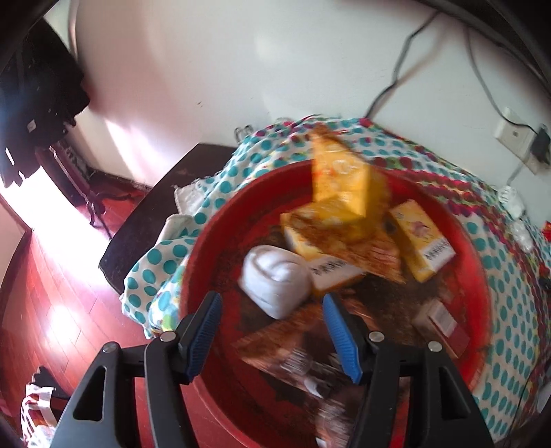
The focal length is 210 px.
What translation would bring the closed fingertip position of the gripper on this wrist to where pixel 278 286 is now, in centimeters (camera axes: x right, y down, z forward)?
(0.5, 0.1, 2.1)

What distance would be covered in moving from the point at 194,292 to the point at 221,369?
0.238 ft

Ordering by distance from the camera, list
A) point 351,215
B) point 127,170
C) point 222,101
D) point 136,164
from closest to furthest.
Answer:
1. point 351,215
2. point 222,101
3. point 136,164
4. point 127,170

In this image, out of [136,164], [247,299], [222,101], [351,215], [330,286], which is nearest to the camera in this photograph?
[351,215]

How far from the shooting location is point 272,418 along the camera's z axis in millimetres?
130

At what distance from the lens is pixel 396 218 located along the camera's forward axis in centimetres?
20.1

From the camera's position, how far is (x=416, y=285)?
189 mm

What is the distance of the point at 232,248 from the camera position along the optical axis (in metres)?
0.222

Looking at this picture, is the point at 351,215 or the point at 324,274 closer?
the point at 351,215

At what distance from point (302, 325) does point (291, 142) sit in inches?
11.25

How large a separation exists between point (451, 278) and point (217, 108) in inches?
24.75

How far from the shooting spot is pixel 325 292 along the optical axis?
0.555ft

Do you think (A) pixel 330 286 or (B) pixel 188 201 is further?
(B) pixel 188 201

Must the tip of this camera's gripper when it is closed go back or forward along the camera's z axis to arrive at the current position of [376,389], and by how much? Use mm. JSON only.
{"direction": "back", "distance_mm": 85}

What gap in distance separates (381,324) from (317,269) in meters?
0.088

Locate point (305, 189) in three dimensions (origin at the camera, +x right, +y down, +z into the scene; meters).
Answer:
(0.043, -0.060, 0.258)

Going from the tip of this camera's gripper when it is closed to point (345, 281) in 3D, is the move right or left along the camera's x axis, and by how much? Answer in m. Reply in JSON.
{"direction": "right", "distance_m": 0.063}

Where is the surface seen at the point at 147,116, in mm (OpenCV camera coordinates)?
(-470, -457, 605)

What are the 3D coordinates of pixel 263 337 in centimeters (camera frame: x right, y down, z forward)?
(-0.5, 6.5, 12.7)

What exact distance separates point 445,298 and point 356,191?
6.87 inches

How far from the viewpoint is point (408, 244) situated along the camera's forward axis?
192mm

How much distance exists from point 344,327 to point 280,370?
56mm

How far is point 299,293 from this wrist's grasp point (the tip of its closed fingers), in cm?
3.7

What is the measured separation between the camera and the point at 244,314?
18.6 cm

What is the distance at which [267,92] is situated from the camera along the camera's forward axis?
406 mm

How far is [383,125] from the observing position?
0.353 meters

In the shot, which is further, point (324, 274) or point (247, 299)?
point (247, 299)
